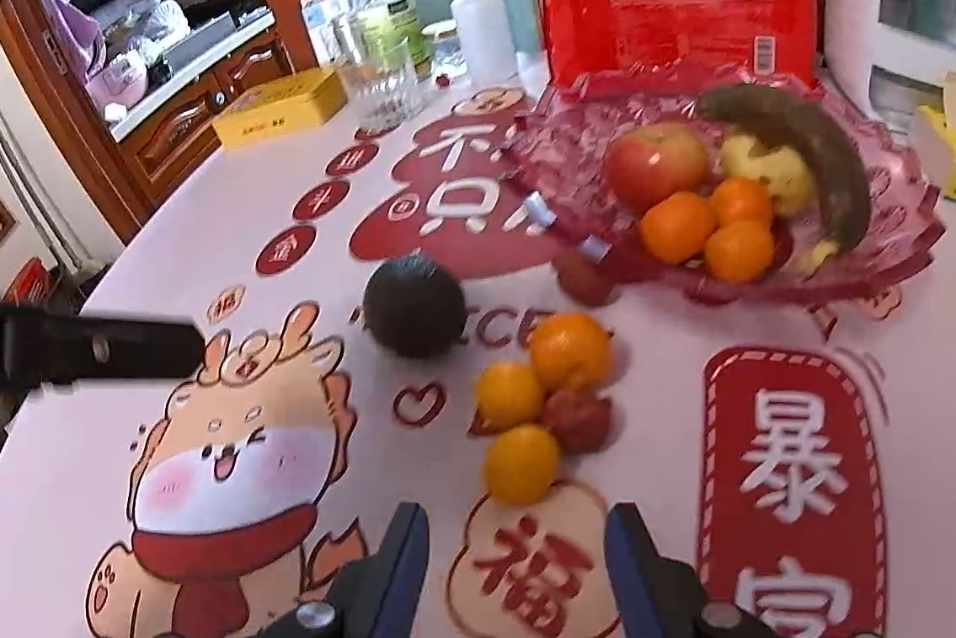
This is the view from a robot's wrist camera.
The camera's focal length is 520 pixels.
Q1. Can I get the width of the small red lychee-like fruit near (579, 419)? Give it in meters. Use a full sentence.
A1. To grasp the small red lychee-like fruit near (579, 419), the gripper must open about 0.034 m.

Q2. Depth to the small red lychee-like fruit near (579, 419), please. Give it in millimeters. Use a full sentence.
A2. From the lens, the small red lychee-like fruit near (579, 419) is about 225 mm away.

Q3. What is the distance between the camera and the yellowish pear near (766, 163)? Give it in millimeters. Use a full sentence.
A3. The depth of the yellowish pear near (766, 163) is 274 mm.

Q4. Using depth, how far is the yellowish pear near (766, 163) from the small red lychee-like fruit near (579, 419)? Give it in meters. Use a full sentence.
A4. The distance separating the yellowish pear near (766, 163) and the small red lychee-like fruit near (579, 419) is roughly 0.206 m.

